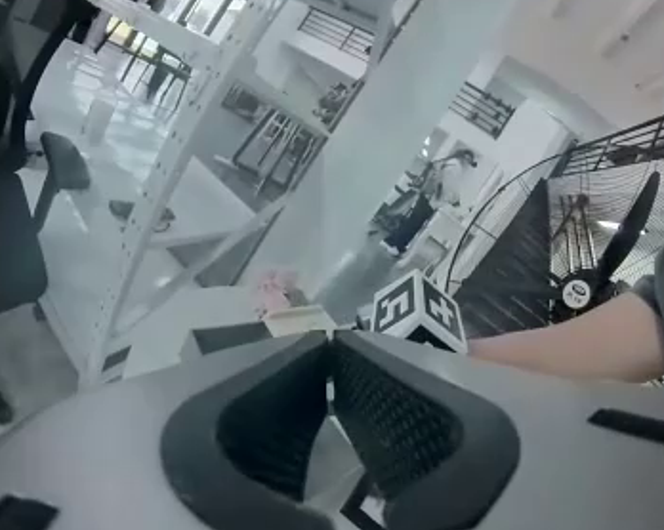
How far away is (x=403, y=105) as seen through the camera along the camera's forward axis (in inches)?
27.28

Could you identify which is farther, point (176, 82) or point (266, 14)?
point (176, 82)

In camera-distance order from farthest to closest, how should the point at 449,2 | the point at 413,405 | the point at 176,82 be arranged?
the point at 176,82 → the point at 449,2 → the point at 413,405

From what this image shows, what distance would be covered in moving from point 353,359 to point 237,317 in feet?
1.418

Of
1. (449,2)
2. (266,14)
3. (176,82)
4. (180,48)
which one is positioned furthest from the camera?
(176,82)

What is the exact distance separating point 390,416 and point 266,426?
3.6cm

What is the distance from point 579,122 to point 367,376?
542.9cm

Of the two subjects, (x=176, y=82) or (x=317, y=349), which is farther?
(x=176, y=82)

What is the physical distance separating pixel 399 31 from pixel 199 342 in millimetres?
893

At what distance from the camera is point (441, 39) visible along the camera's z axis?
23.97 inches

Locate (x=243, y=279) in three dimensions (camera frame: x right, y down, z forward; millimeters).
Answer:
(-297, 55, 967)

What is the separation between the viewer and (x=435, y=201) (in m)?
3.372

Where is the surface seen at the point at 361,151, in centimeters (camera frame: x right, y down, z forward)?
(8.5, -31.5, 75.8)

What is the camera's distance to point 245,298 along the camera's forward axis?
0.548m

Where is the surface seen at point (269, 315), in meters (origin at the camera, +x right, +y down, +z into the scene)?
(-0.096, 0.081, 0.459)

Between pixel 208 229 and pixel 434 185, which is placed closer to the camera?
pixel 208 229

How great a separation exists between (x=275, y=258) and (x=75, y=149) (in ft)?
2.113

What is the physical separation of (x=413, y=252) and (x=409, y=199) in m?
0.699

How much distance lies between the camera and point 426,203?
3.367 m

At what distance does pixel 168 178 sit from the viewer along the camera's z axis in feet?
1.393

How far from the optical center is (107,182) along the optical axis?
597 millimetres

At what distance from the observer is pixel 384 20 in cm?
60.7

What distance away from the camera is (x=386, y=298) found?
0.979 ft
